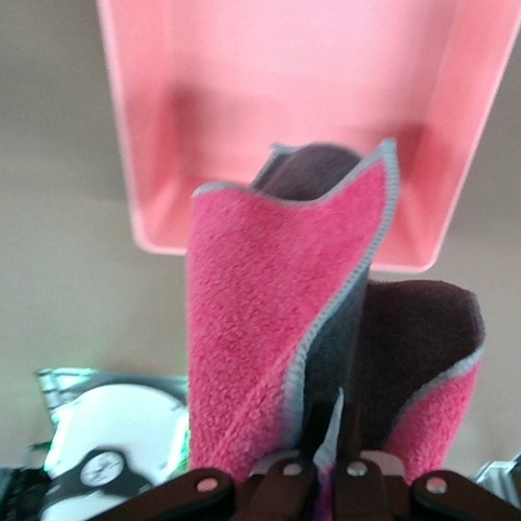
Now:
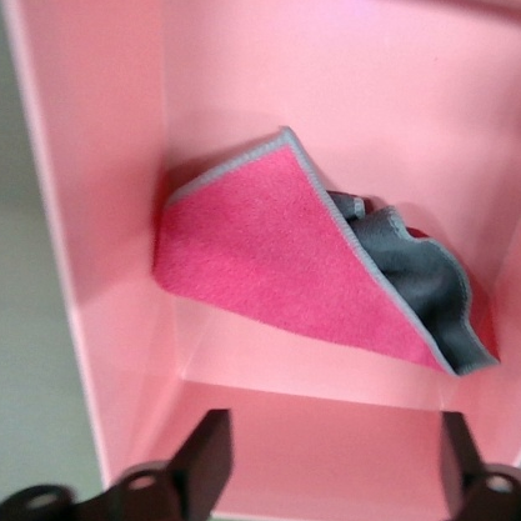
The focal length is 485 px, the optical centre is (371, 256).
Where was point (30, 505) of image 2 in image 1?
on the gripper
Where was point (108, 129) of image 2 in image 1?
out of view
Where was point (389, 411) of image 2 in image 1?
hidden
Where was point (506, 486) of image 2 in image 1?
on the gripper
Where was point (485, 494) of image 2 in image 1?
on the gripper
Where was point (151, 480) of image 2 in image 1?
on the gripper
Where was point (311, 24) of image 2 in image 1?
out of view
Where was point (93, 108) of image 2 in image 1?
out of view
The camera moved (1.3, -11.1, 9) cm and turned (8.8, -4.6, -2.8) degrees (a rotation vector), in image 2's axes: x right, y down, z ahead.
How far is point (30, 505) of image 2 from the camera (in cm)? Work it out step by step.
Match in image 1: it moves with the camera, so can't triangulate
Depth by eye ≈ 10.0 cm
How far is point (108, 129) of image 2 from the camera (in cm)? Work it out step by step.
Match in image 1: out of view, so can't triangulate
Depth by eye ≈ 21.6 cm
